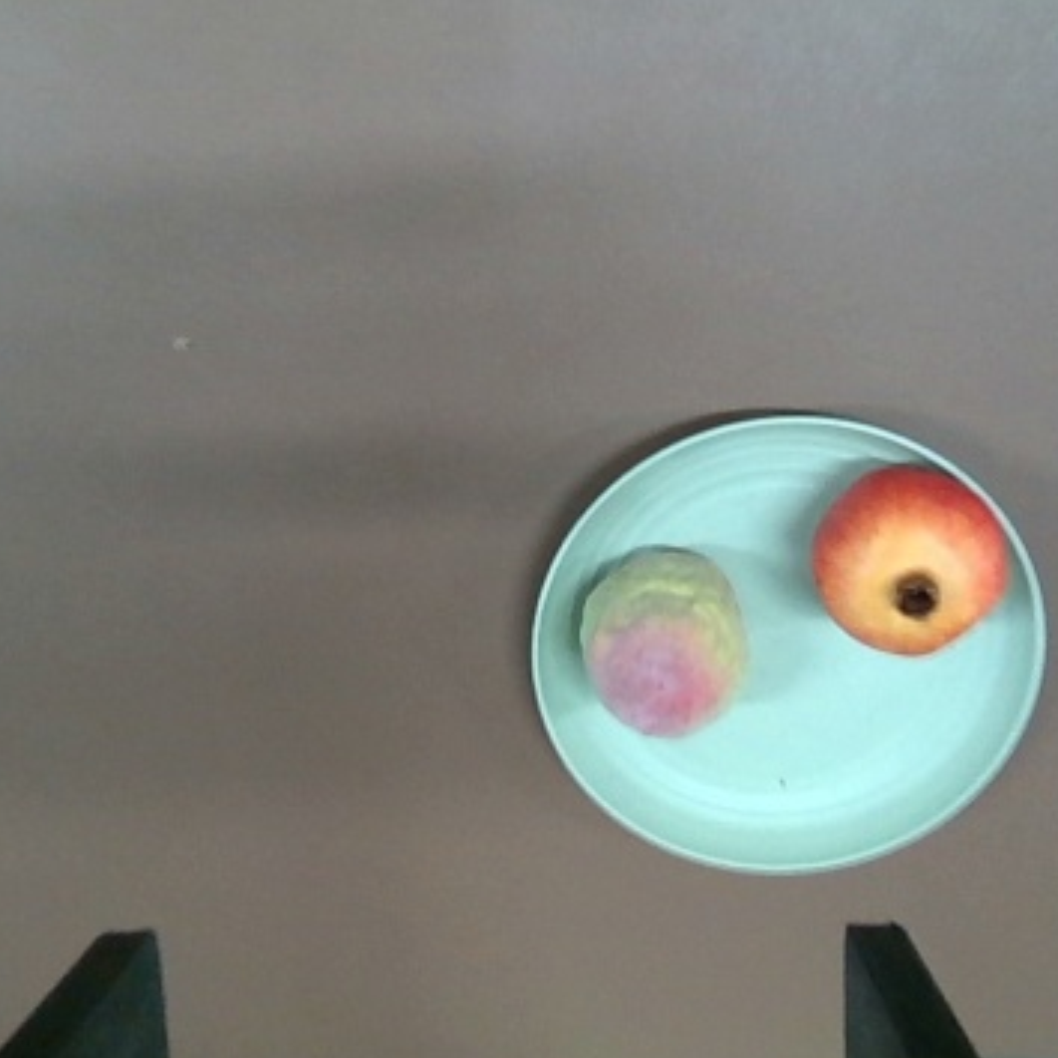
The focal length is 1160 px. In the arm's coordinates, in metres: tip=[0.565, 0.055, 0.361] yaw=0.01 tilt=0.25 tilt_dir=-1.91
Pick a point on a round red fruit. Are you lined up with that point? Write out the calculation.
Round red fruit: pixel (913, 563)
Going straight down, the gripper lands at: (618, 377)
Offset right in the image: about 0.116 m
Offset up in the image: about -0.054 m
Image right, in the arm's axes = (cos(yaw), sin(yaw)) = (cos(0.01), sin(0.01)) = (1.000, 0.010)
Image up, in the arm's axes = (-sin(yaw), cos(yaw)) = (-0.010, 1.000)
Move = offset right * image right + offset up * image up = 0.116 * (1.000, 0.010) + (-0.054) * (-0.010, 1.000) = (0.117, -0.053) m
New position = tip + move = (0.565, 0.055) + (0.117, -0.053) = (0.682, 0.002) m
Distance to move = sqrt(0.117^2 + (-0.053)^2) = 0.128 m
Lined up (within 0.02 m)? 0.128 >= 0.02, so no
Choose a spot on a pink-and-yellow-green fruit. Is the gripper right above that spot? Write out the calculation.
Pink-and-yellow-green fruit: pixel (659, 644)
Going straight down, the gripper lands at: (618, 377)
Offset right in the image: about 0.020 m
Offset up in the image: about -0.097 m
Image right, in the arm's axes = (cos(yaw), sin(yaw)) = (cos(0.01), sin(0.01)) = (1.000, 0.010)
Image up, in the arm's axes = (-sin(yaw), cos(yaw)) = (-0.010, 1.000)
Move = offset right * image right + offset up * image up = 0.020 * (1.000, 0.010) + (-0.097) * (-0.010, 1.000) = (0.021, -0.097) m
New position = tip + move = (0.565, 0.055) + (0.021, -0.097) = (0.586, -0.042) m
Distance to move = sqrt(0.021^2 + (-0.097)^2) = 0.099 m
Lined up (within 0.02 m)? 0.099 >= 0.02, so no
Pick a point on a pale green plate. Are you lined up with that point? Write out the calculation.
Pale green plate: pixel (814, 760)
Going straight down, the gripper lands at: (618, 377)
Offset right in the image: about 0.095 m
Offset up in the image: about -0.187 m
Image right, in the arm's axes = (cos(yaw), sin(yaw)) = (cos(0.01), sin(0.01)) = (1.000, 0.010)
Image up, in the arm's axes = (-sin(yaw), cos(yaw)) = (-0.010, 1.000)
Move = offset right * image right + offset up * image up = 0.095 * (1.000, 0.010) + (-0.187) * (-0.010, 1.000) = (0.097, -0.186) m
New position = tip + move = (0.565, 0.055) + (0.097, -0.186) = (0.662, -0.131) m
Distance to move = sqrt(0.097^2 + (-0.186)^2) = 0.210 m
Lined up (within 0.02 m)? 0.210 >= 0.02, so no
